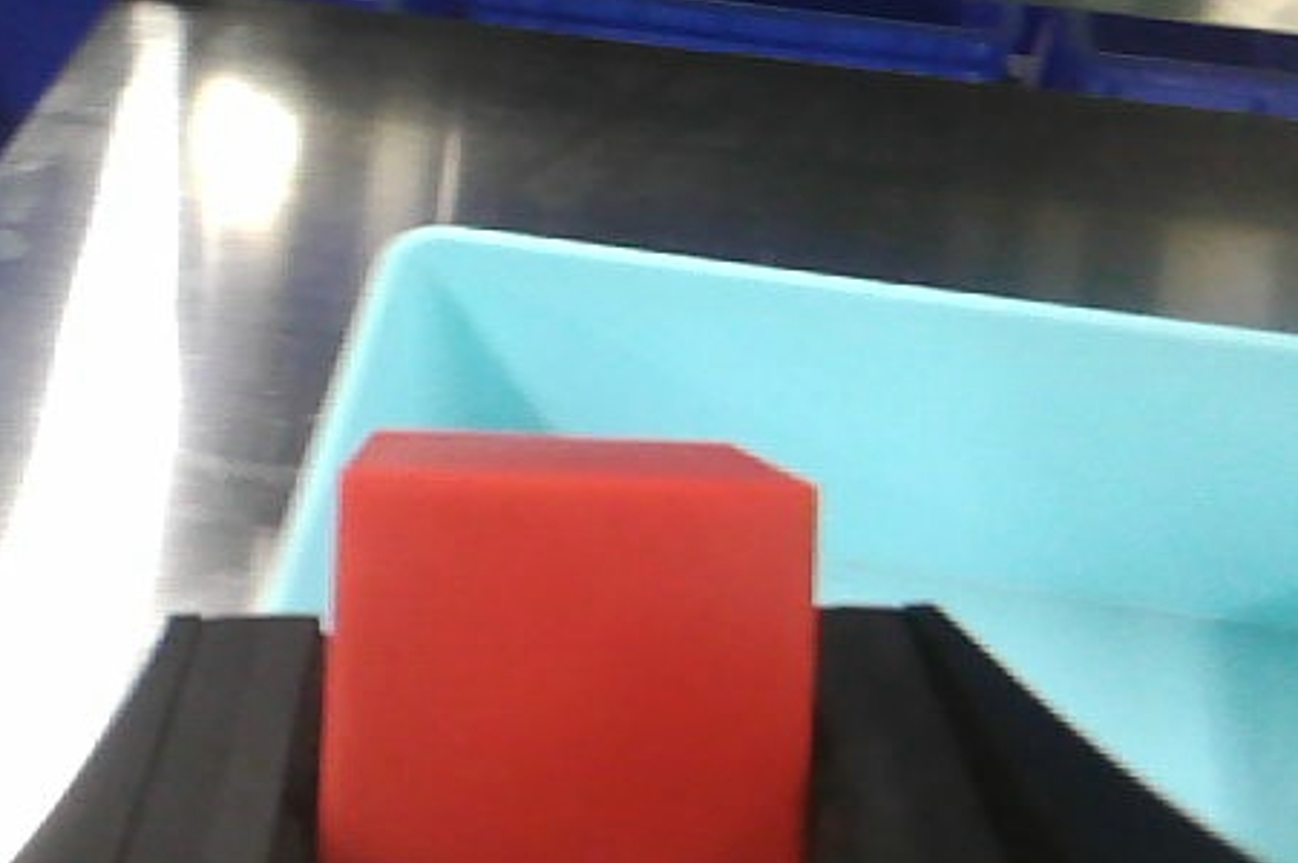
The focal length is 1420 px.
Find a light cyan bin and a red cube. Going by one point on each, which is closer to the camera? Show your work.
Light cyan bin: at (1195, 527), depth: about 37.2 cm
Red cube: at (568, 691), depth: about 10.1 cm
Depths: 10.1 < 37.2
Closer to the camera: red cube
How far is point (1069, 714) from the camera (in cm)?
37.1
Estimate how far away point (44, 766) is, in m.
0.357
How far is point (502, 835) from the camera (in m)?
0.102
